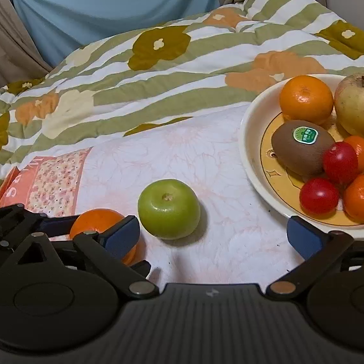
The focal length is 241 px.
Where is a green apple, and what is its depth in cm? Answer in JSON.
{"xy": [169, 208], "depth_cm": 18.2}
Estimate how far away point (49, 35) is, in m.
1.083
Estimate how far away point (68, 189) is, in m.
0.277
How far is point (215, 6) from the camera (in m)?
1.214
